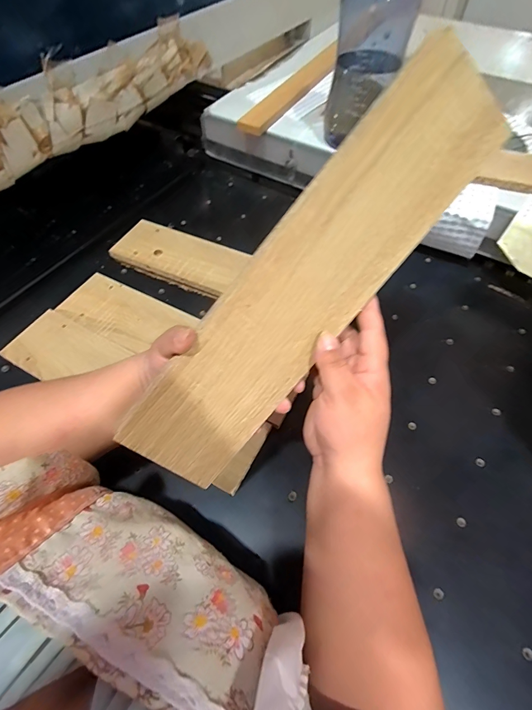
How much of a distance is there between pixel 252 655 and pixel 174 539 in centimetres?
8.6

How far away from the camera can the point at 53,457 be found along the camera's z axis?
0.777 feet

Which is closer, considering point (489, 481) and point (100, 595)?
point (100, 595)

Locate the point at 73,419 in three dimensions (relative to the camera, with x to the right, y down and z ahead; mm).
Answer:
(-165, 55, 301)

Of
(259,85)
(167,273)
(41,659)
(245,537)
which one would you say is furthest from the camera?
(259,85)

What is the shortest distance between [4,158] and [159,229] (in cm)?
22.1

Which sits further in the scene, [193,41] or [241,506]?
[193,41]

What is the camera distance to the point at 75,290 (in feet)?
1.76

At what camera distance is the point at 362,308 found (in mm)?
287

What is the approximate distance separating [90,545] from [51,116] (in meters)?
0.50

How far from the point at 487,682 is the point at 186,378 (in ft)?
1.22

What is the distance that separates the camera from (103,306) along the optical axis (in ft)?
1.71

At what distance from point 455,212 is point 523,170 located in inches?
5.33

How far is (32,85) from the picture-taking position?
16.28 inches

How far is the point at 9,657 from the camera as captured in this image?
0.17m

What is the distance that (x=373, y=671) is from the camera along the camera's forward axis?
0.740 feet

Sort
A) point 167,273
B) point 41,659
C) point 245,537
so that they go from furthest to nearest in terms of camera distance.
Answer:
1. point 167,273
2. point 245,537
3. point 41,659

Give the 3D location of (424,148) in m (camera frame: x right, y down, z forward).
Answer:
(0.115, -0.149, 0.254)

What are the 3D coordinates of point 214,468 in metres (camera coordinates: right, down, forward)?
(-0.044, 0.098, 0.301)

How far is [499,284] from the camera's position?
56.8cm

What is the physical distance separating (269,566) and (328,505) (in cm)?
14.2

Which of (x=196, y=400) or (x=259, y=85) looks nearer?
(x=196, y=400)

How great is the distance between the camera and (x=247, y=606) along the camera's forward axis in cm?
22.9
